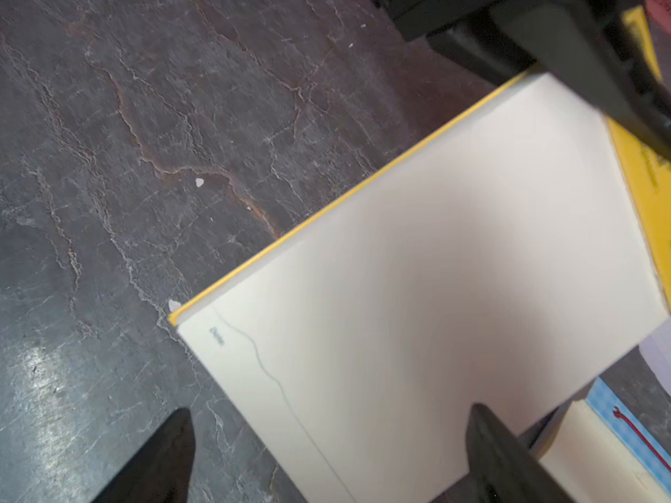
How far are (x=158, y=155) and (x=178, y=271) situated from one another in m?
0.080

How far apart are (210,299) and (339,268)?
0.034 m

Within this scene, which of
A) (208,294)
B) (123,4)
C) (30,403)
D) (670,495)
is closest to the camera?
(208,294)

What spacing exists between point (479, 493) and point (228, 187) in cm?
22.0

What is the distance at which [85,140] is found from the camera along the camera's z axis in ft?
0.826

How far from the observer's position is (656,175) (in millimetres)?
115

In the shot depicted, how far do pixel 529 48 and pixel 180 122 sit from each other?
245 millimetres

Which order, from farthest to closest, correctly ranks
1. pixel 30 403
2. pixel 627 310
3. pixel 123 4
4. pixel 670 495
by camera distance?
pixel 123 4, pixel 670 495, pixel 30 403, pixel 627 310

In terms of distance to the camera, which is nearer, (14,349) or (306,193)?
(14,349)

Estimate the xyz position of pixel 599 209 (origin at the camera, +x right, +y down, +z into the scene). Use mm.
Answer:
(77, -12, 115)

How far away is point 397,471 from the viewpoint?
0.118m

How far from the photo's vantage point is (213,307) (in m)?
0.097

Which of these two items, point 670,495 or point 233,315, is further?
point 670,495

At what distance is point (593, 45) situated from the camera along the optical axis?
0.086 meters

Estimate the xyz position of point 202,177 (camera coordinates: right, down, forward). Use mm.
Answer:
(-92, -49, 261)

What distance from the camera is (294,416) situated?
109mm

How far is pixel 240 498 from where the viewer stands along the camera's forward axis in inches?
8.21

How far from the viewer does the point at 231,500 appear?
0.207 meters

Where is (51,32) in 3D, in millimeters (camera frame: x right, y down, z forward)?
(-217, -156, 273)

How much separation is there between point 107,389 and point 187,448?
14.6 centimetres

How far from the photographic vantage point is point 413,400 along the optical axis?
0.114m

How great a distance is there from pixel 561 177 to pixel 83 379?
0.238 m

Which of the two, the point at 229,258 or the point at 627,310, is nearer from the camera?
the point at 627,310
